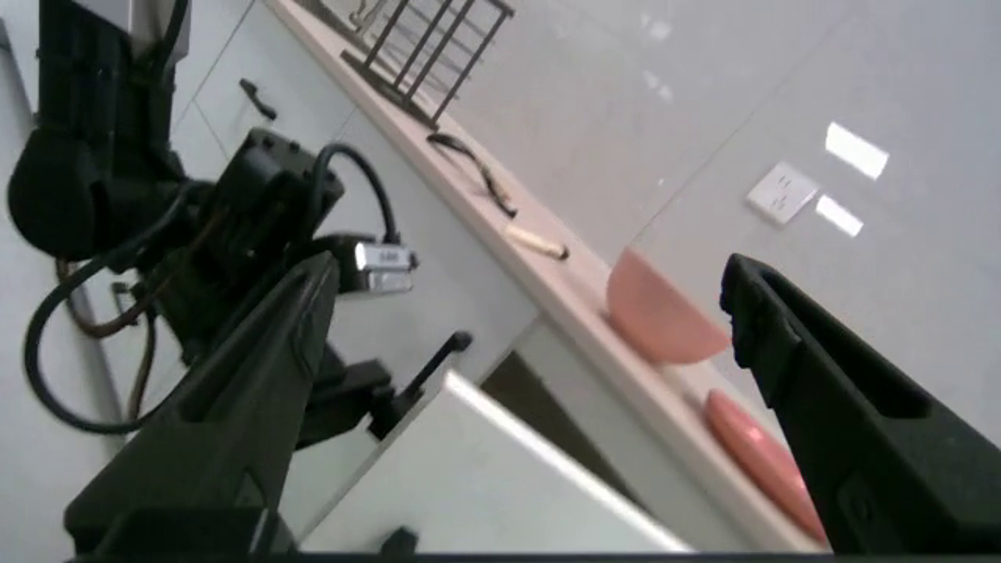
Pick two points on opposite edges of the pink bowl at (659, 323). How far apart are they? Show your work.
True size ≈ 11.8 cm
Opposite edges: (610, 278), (700, 360)
Size in pixels = √((700 - 610)² + (360 - 278)²) = 122 px
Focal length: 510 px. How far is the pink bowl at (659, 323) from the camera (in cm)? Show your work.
Distance from the camera = focal length · true size / size in pixels = 510 · 11.8 / 122 = 49.3 cm
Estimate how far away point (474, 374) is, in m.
0.50
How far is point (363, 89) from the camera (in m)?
0.67
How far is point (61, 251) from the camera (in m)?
0.29
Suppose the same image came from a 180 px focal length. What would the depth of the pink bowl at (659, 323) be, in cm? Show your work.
Distance from the camera = focal length · true size / size in pixels = 180 · 11.8 / 122 = 17.4 cm
